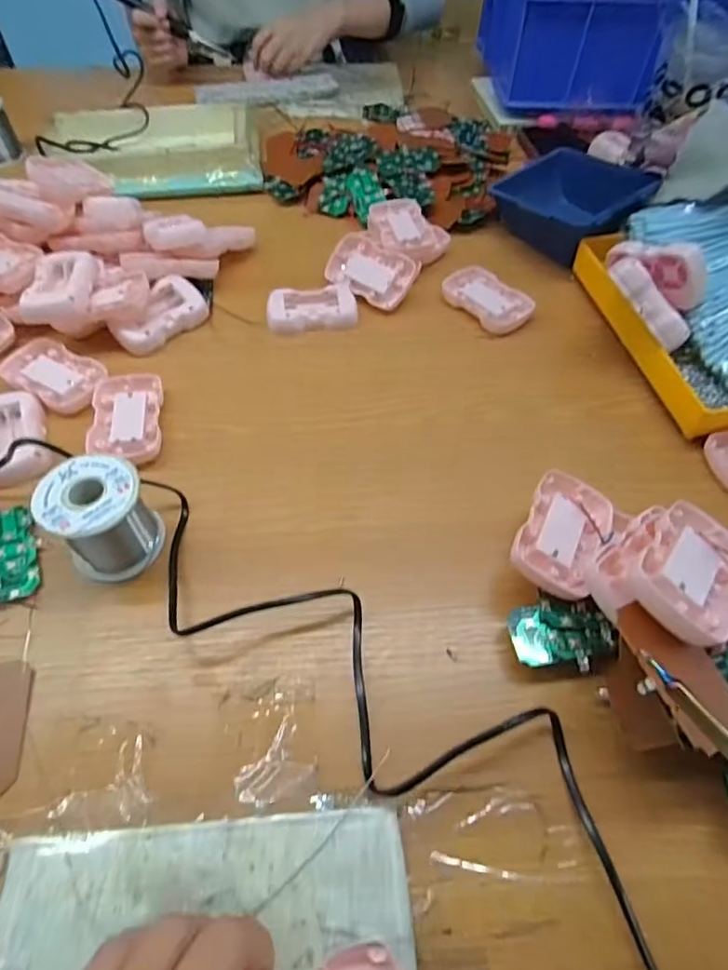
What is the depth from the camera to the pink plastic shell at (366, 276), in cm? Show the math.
Edges: (334, 249), (409, 292)
Real size across the line of sight ~ 8.7 cm
Size in the image = sqrt((409 - 334)**2 + (292 - 249)**2) = 86 px
Focal length ~ 540 px
Depth = focal length * real size / size in the image = 540 * 8.7 / 86 = 54.6 cm
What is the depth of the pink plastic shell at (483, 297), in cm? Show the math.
Edges: (451, 274), (523, 325)
Real size across the line of sight ~ 8.8 cm
Size in the image = sqrt((523 - 451)**2 + (325 - 274)**2) = 88 px
Depth = focal length * real size / size in the image = 540 * 8.8 / 88 = 54.0 cm
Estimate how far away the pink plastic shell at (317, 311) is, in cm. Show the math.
Edges: (266, 313), (357, 305)
Real size across the line of sight ~ 8.9 cm
Size in the image = sqrt((357 - 266)**2 + (313 - 305)**2) = 91 px
Depth = focal length * real size / size in the image = 540 * 8.9 / 91 = 52.8 cm
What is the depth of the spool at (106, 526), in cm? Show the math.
Edges: (55, 467), (148, 566)
Real size across the line of sight ~ 9.1 cm
Size in the image = sqrt((148 - 55)**2 + (566 - 467)**2) = 136 px
Depth = focal length * real size / size in the image = 540 * 9.1 / 136 = 36.1 cm
